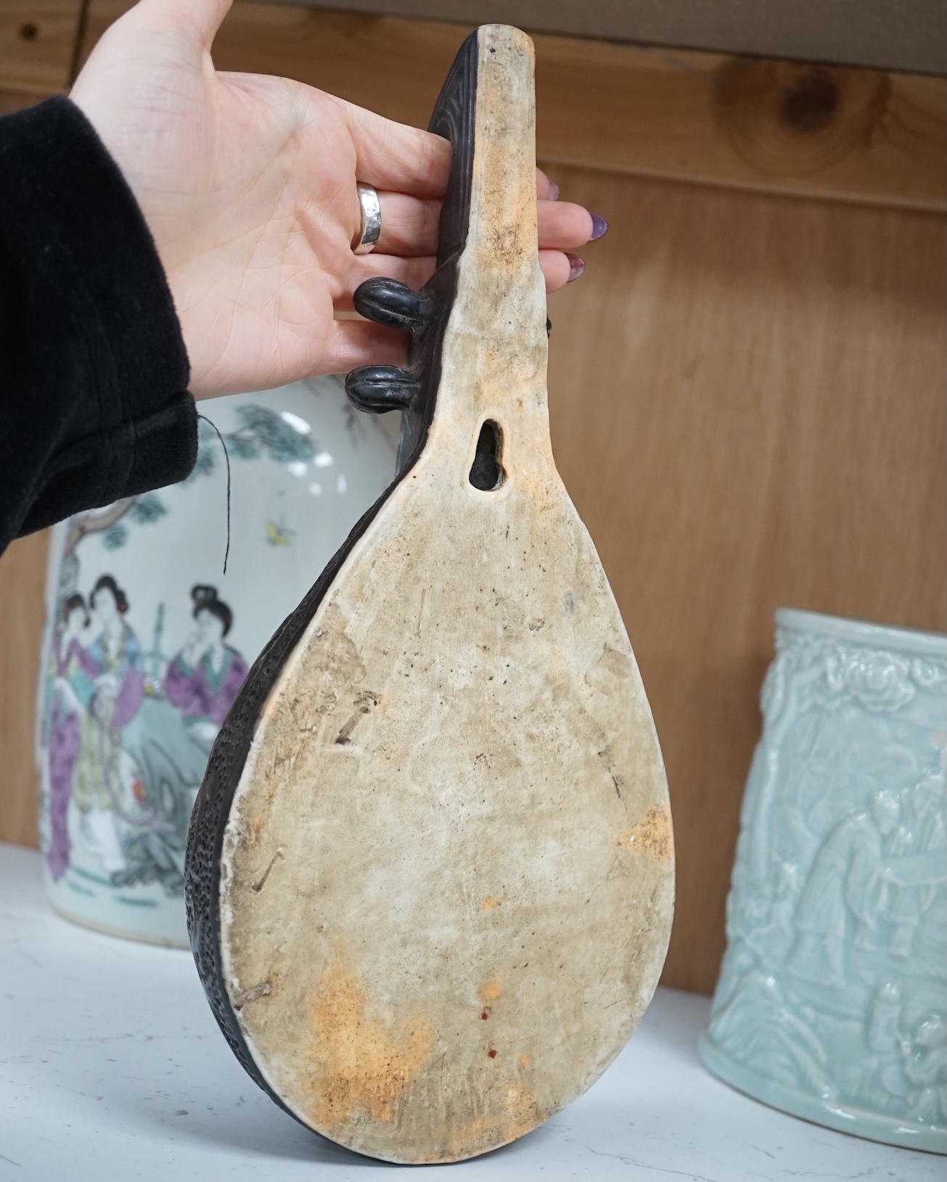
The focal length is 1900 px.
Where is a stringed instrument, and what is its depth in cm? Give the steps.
Position in the image: (443, 736)
Edge pixels: (411, 1159), (501, 33)
Span in pixels = √((501 − 411)² + (1159 − 33)²) = 1130 px
Actual span ≈ 30.9 cm
Distance = focal length × actual span ÷ span in pixels = 1900 × 30.9 ÷ 1130 = 52.0 cm
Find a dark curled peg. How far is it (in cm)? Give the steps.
Position in the image: (392, 304)
Edge pixels: (355, 293), (433, 315)
Span in pixels = √((433 − 355)² + (315 − 293)²) = 81 px
Actual span ≈ 2.3 cm
Distance = focal length × actual span ÷ span in pixels = 1900 × 2.3 ÷ 81 = 54.0 cm
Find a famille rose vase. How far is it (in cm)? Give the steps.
Position in the image: (178, 637)
Edge pixels: (56, 907), (302, 382)
Span in pixels = √((302 − 56)² + (907 − 382)²) = 580 px
Actual span ≈ 20.0 cm
Distance = focal length × actual span ÷ span in pixels = 1900 × 20.0 ÷ 580 = 65.5 cm
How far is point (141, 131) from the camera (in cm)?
50.9
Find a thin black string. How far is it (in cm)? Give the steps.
Position in the image: (228, 490)
Edge pixels: (206, 415), (226, 572)
Span in pixels = √((226 − 206)² + (572 − 415)²) = 158 px
Actual span ≈ 4.9 cm
Distance = focal length × actual span ÷ span in pixels = 1900 × 4.9 ÷ 158 = 58.9 cm
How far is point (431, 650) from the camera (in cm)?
51.3
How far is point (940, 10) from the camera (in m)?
0.629
